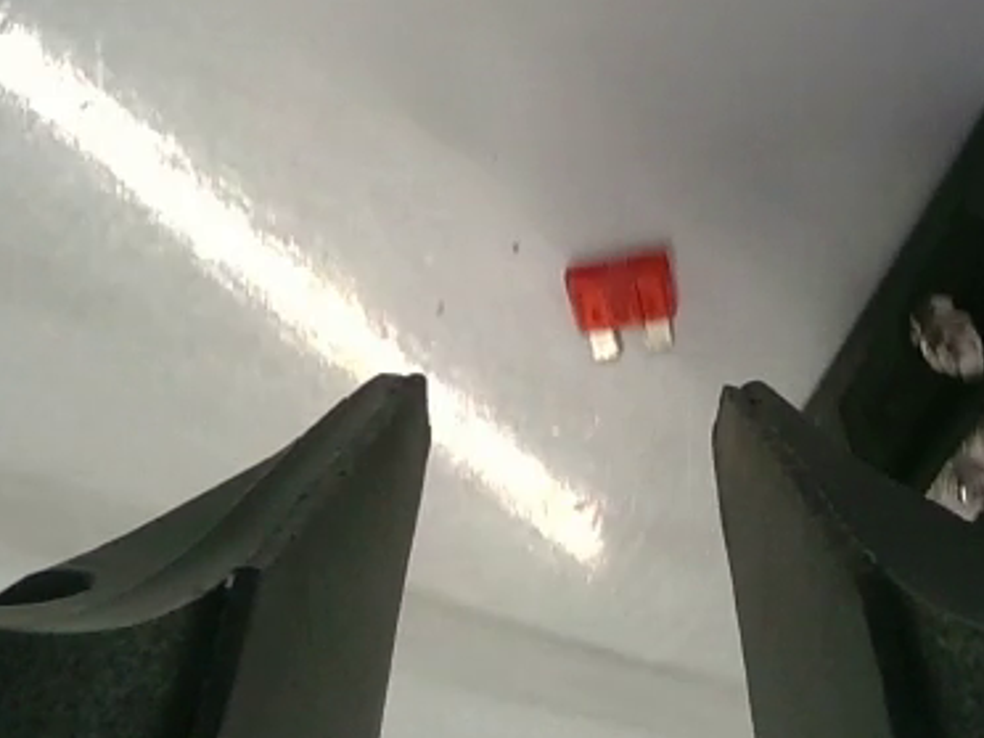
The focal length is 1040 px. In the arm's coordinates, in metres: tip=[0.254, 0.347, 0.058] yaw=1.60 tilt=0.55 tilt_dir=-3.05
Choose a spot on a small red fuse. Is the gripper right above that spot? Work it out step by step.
Small red fuse: at (625, 292)
Where the gripper would land: (567, 298)
Gap right in the picture ≈ 0.010 m
Gap up in the picture ≈ 0.002 m
Picture right, in the arm's axes = (cos(yaw), sin(yaw)) = (cos(1.60), sin(1.60)) = (-0.029, 1.000)
Picture up, in the arm's axes = (-sin(yaw), cos(yaw)) = (-1.000, -0.029)
Move = gap right · picture right + gap up · picture up = 0.010 · (-0.029, 1.000) + 0.002 · (-1.000, -0.029) = (-0.002, 0.010) m
New position = tip + move = (0.254, 0.347) + (-0.002, 0.010) = (0.252, 0.357) m
Length of the move = √((-0.002)² + 0.010²) = 0.010 m
Lined up (within 0.02 m)? 0.010 < 0.02, so yes
